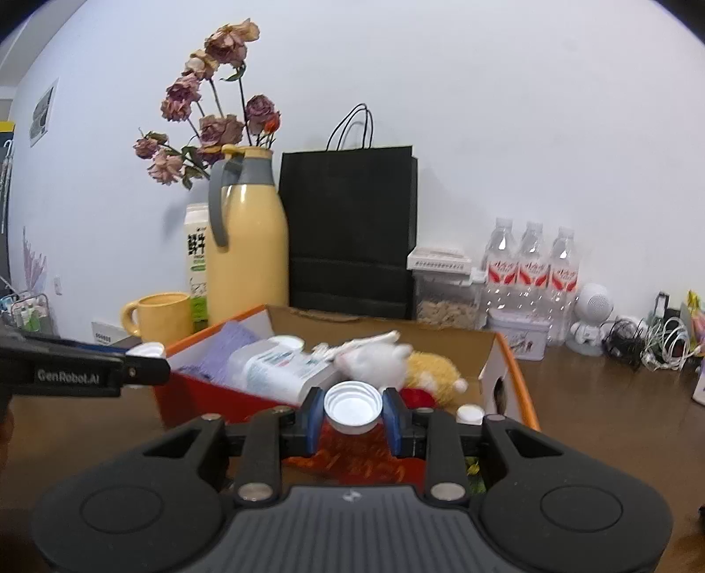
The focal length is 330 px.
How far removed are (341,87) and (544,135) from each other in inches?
16.87

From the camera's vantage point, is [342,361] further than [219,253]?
No

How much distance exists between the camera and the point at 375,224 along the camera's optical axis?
52.2 cm

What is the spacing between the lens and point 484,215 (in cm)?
56.9

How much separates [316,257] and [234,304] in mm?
178

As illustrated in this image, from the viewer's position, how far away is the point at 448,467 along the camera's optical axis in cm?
6.5

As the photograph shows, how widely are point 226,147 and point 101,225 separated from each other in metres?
0.88

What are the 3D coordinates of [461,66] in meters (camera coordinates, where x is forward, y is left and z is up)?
(0.489, -0.217, 0.507)

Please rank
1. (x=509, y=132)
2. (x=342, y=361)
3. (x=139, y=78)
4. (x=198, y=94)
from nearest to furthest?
1. (x=342, y=361)
2. (x=198, y=94)
3. (x=509, y=132)
4. (x=139, y=78)

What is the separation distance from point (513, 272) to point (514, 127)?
29.0cm

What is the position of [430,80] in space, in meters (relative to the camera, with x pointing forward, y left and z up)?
(0.517, -0.155, 0.477)

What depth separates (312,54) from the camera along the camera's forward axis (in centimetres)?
56.1

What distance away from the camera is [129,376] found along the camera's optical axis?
13.3 centimetres

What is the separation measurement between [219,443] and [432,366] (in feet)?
0.87

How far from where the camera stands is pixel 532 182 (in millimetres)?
520

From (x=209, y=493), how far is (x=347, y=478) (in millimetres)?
193

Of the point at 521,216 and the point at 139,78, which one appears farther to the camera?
the point at 139,78

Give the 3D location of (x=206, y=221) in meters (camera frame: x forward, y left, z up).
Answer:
(0.560, 0.279, 0.184)

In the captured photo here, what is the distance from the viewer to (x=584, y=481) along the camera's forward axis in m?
0.05

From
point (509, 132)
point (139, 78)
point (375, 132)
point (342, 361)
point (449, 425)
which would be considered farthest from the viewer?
point (139, 78)

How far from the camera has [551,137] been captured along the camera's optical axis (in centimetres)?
48.0

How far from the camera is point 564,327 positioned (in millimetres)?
537
